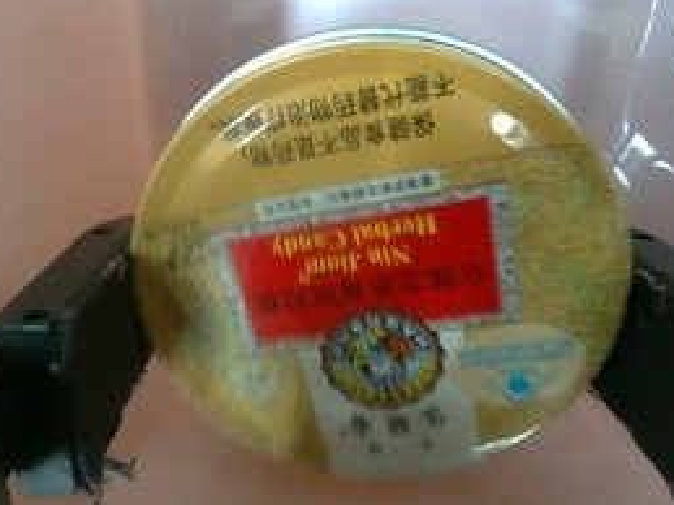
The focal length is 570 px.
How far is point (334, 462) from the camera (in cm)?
8.8
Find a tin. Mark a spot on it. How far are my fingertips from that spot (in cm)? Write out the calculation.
Where the fingertips would meet: pixel (348, 256), depth ≈ 11.2 cm
Tin: pixel (383, 232), depth ≈ 7.6 cm
Forward = object depth − fingertip depth = 7.6 − 11.2 = -3.6 cm
Right of the fingertips ≈ 0.2 cm
Down from the fingertips ≈ -0.5 cm
Total distance = √(forward² + right² + down²) = √((-3.6)² + 0.2² + (-0.5)²) = 3.6 cm
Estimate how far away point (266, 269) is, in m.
0.079
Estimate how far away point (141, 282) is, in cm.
8.3
